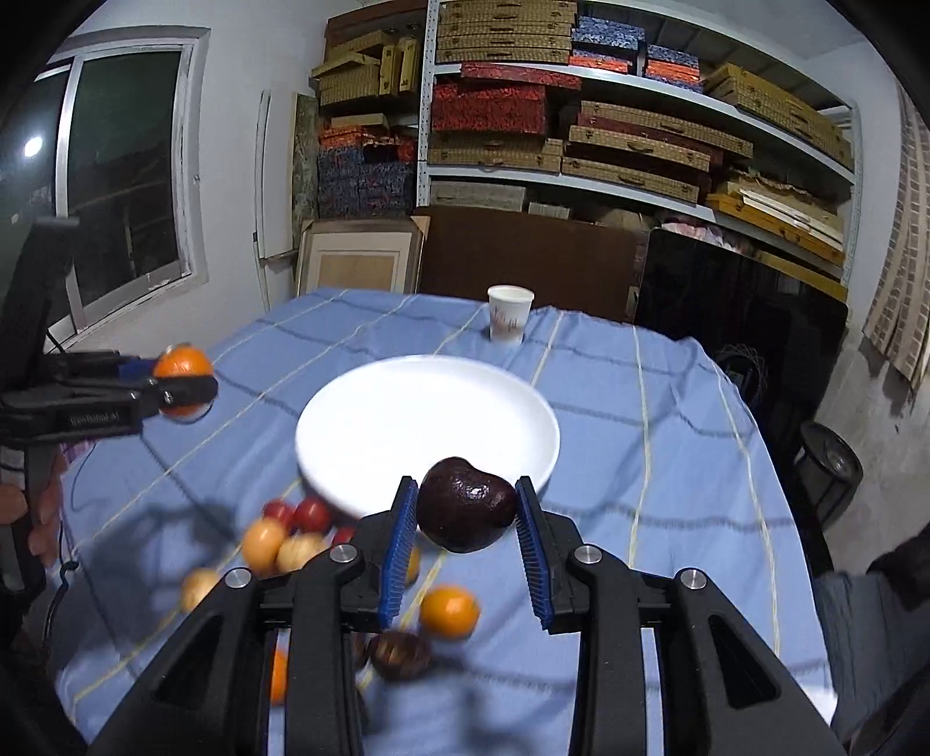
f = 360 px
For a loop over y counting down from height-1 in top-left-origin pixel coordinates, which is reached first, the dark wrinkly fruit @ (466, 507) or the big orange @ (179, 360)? the dark wrinkly fruit
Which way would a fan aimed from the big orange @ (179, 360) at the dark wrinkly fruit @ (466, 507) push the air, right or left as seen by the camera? right
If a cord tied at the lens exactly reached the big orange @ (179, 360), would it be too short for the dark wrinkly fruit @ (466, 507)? no
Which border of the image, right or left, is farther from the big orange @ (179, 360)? right
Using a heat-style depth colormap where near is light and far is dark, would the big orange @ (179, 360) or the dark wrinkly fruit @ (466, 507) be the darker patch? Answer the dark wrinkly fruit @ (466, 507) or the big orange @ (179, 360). the big orange
